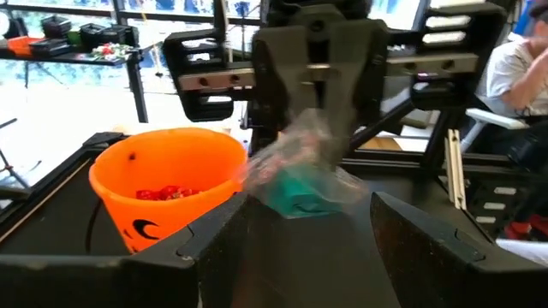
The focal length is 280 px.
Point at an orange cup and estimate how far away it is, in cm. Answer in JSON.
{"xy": [191, 158], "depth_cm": 41.2}
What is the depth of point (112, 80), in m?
3.152
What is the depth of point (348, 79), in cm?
13.9
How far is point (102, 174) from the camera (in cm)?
31.6
